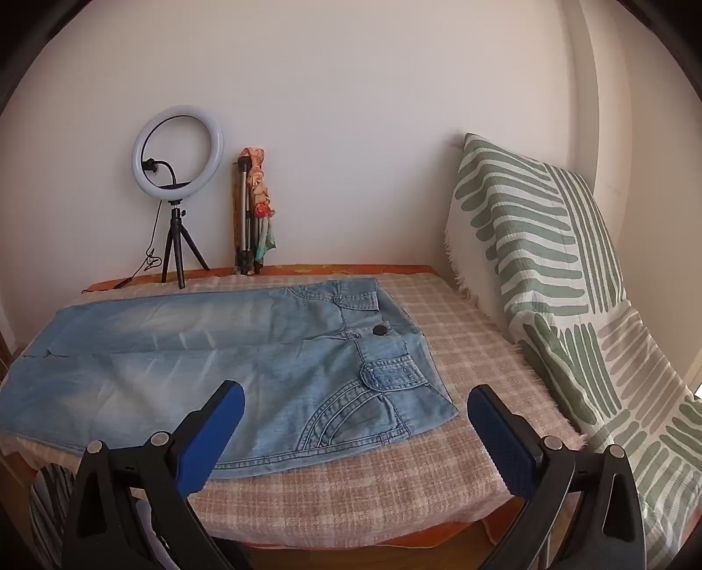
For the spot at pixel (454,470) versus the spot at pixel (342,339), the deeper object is the spot at pixel (342,339).
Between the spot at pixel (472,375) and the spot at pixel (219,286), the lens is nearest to the spot at pixel (472,375).
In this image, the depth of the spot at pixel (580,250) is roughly 54.3 cm.
